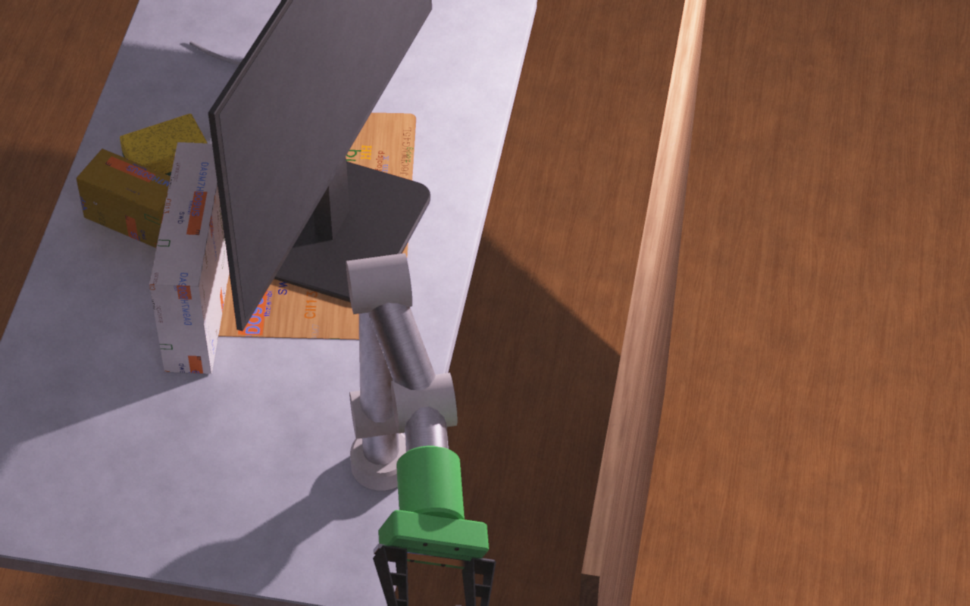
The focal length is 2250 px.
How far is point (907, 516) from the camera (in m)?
3.77
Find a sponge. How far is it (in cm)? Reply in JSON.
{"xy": [161, 142], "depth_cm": 301.2}
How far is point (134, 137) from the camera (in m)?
3.02
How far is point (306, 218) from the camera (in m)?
2.78
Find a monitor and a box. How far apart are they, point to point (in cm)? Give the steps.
Monitor: at (305, 146), depth ≈ 269.2 cm
Box: at (123, 196), depth ≈ 289.1 cm
Gap in the image plane ≈ 25.4 cm
Depth gap = 289.1 - 269.2 = 19.9 cm
Total distance = √(gap in the image plane² + depth gap²) = √(25.4² + 19.9²) = 32.3 cm
